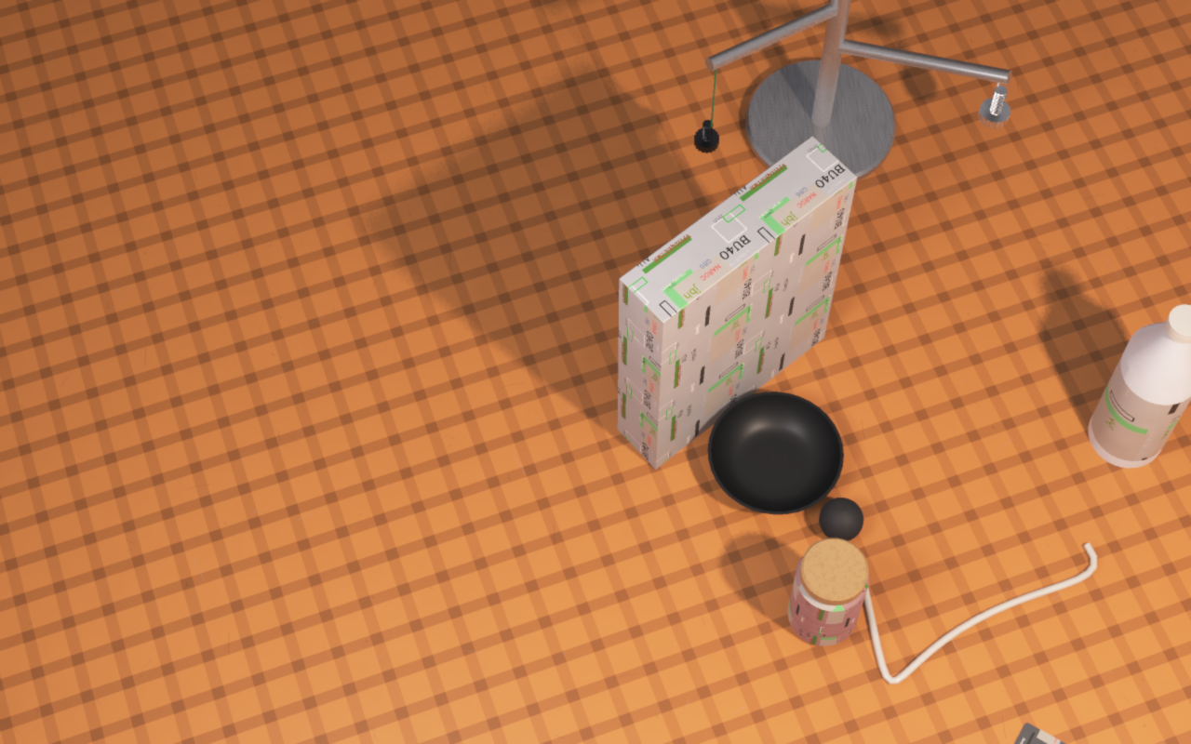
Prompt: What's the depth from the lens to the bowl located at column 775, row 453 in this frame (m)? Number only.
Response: 1.80

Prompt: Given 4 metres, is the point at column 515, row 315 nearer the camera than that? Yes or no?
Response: yes

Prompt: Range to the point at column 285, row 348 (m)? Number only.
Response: 1.86

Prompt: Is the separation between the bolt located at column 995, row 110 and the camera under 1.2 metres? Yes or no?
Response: no

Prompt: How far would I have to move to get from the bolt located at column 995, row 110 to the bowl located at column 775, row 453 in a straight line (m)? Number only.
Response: 0.38

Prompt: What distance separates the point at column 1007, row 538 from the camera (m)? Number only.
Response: 1.77

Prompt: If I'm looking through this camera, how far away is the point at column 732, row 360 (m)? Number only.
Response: 1.73

